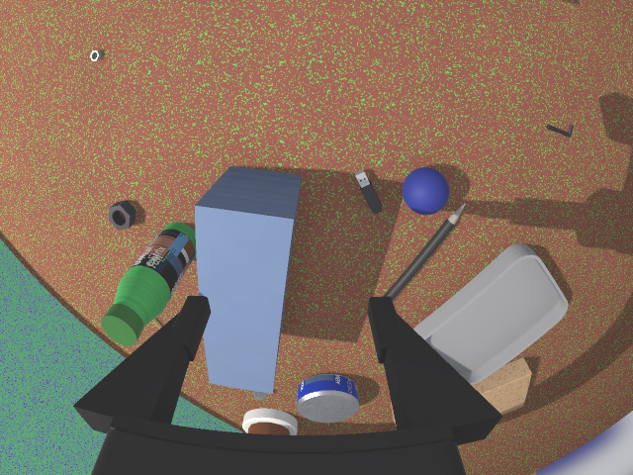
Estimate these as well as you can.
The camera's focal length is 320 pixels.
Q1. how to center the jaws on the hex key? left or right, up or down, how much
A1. Right: 25.1 cm and up: 7.8 cm.

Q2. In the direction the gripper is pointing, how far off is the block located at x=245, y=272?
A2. About 6.6 cm.

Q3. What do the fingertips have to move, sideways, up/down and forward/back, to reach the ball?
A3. Right: 9.9 cm, up: 1.8 cm and forward: 11.0 cm.

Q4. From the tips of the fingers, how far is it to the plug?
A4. About 15.1 cm.

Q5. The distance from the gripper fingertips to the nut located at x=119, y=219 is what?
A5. About 24.2 cm.

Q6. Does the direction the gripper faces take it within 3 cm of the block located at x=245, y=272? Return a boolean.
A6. False

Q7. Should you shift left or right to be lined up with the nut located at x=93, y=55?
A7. Left.

